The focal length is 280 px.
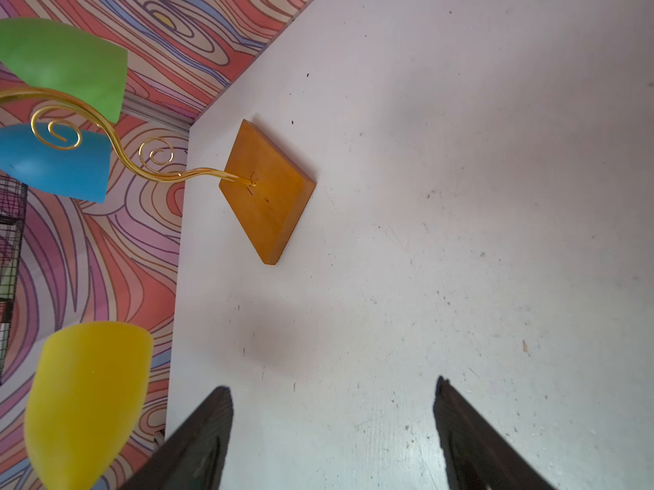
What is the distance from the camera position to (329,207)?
0.320 metres

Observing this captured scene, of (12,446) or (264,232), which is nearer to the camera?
(264,232)

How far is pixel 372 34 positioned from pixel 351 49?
30 millimetres

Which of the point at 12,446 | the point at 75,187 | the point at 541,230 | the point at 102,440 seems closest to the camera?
the point at 541,230

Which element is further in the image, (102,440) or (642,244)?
(102,440)

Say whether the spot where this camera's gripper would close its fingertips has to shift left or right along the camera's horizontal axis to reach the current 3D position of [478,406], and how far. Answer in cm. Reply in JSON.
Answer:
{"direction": "right", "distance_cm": 10.8}

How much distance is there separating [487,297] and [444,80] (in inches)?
6.89

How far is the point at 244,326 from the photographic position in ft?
1.386

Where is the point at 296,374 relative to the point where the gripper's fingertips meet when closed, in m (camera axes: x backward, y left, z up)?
(-0.234, 0.035, -0.095)

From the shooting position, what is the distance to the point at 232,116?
534 mm

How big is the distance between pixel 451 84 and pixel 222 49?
1.566ft

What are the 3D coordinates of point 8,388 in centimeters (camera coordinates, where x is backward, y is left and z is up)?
(-50.7, 58.8, -24.8)

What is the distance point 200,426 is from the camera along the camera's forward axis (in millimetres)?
74

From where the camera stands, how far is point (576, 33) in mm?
177

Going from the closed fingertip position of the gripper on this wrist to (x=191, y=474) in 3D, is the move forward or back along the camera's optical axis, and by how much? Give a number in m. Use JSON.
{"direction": "back", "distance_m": 0.026}

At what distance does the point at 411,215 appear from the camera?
0.245 metres

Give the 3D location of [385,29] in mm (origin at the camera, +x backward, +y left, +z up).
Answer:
(-289, -62, 213)

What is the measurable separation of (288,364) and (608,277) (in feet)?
0.997

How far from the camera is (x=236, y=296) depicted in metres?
0.450

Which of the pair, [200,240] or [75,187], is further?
[200,240]

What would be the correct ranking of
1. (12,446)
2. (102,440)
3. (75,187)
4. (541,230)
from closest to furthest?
(541,230) < (102,440) < (75,187) < (12,446)

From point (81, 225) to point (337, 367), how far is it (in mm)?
641

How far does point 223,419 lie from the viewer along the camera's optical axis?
87 millimetres

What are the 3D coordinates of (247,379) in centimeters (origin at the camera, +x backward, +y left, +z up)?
(-40.2, 11.7, -18.4)

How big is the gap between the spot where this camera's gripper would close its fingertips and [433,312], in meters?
0.155

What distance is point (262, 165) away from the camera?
396mm

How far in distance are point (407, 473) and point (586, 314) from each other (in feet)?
0.569
